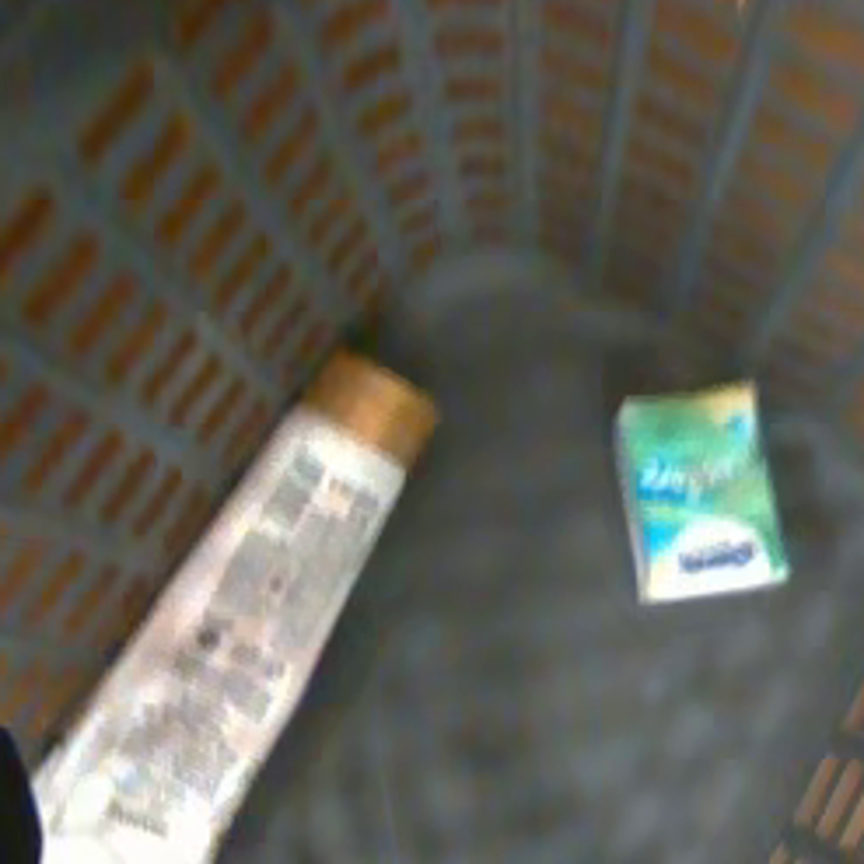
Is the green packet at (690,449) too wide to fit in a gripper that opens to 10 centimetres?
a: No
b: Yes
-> a
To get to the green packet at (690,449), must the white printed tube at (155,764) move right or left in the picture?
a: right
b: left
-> a
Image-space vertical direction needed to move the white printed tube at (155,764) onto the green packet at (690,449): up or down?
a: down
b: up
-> b
